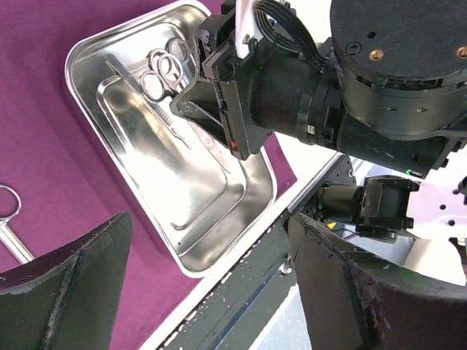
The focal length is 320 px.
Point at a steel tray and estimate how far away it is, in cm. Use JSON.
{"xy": [201, 197], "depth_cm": 37.2}
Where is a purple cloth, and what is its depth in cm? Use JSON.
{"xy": [18, 137], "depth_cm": 25.1}
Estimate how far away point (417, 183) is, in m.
0.396
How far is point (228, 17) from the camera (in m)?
0.179
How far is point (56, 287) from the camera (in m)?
0.078
